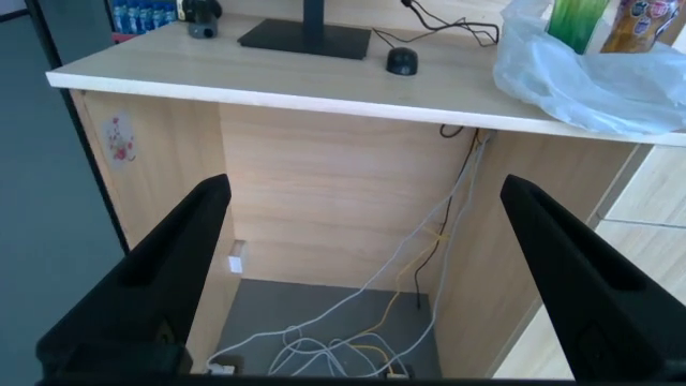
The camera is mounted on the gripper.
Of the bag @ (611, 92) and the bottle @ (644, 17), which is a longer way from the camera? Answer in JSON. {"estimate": "bottle"}
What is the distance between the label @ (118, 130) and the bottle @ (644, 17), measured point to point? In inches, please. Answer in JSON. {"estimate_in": 30.9}
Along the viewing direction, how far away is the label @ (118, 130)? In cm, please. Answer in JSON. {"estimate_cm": 56.8}
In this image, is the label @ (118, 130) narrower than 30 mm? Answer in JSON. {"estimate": false}
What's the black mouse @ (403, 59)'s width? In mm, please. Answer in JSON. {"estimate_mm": 47}
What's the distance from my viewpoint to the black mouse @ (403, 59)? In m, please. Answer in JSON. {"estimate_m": 0.543}
